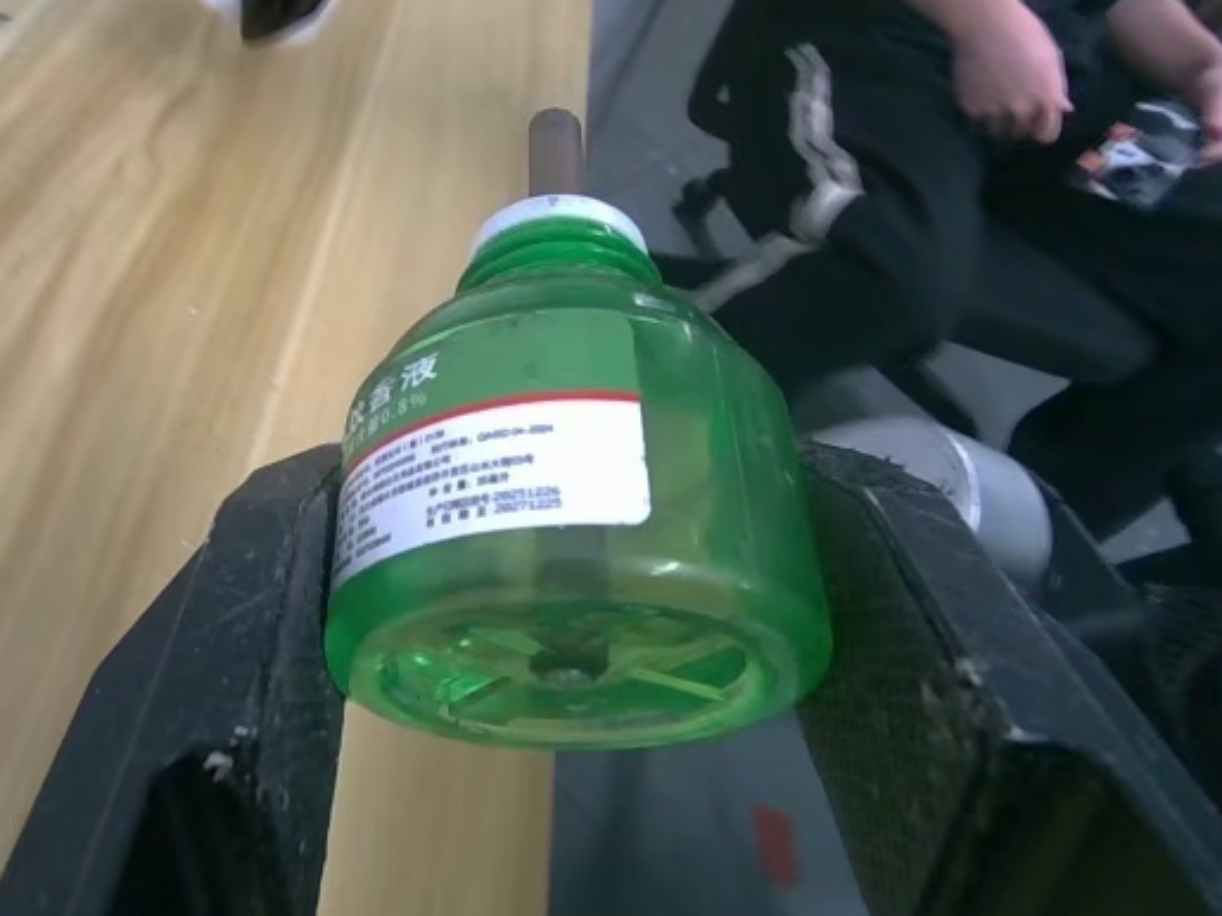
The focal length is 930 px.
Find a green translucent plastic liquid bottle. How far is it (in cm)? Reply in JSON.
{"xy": [577, 568], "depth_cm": 6.6}
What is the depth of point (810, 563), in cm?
7.4
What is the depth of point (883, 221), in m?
0.885
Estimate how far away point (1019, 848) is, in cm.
6.0
